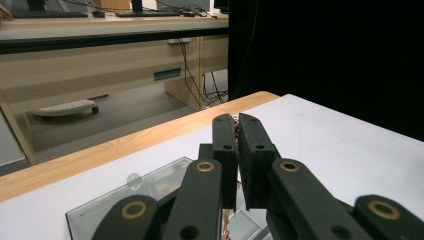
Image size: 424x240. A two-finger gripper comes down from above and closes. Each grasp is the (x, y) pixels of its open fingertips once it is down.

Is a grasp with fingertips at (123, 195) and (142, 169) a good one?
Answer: Yes

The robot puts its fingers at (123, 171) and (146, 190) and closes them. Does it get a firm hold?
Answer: Yes

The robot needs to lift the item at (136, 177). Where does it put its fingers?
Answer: [[125, 171], [142, 191]]

